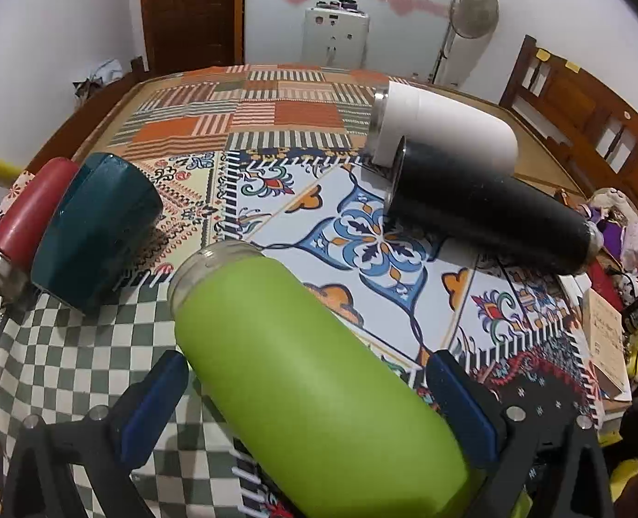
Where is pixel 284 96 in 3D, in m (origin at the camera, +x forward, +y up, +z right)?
(0.776, 0.504, -0.101)

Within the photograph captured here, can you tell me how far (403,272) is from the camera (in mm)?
185

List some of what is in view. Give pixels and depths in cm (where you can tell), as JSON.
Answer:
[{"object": "white cup", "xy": [441, 126], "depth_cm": 19.4}, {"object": "black flask", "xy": [488, 218], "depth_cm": 17.4}, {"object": "red flask", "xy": [25, 228]}, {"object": "teal cup", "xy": [94, 232], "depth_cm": 11.7}, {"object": "lime-green cup", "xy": [321, 390], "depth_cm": 7.8}, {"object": "wooden headboard", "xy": [585, 112]}]

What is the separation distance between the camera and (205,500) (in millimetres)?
89

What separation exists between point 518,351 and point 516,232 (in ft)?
0.28

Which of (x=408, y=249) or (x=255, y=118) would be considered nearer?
(x=408, y=249)

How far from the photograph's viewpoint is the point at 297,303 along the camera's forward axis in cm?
9.7

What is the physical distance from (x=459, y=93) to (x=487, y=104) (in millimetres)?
179

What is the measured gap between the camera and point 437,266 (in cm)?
19.3

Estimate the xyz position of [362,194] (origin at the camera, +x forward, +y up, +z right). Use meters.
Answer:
(0.233, 0.054, 0.036)

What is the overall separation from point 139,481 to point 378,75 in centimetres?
140.8

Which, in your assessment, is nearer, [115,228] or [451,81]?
[115,228]

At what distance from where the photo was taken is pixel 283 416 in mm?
75

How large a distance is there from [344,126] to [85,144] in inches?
29.45

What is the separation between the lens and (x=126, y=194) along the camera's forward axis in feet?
0.43

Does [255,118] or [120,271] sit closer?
[120,271]

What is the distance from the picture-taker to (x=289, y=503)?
0.309 feet

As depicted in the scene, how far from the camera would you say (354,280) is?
178 mm
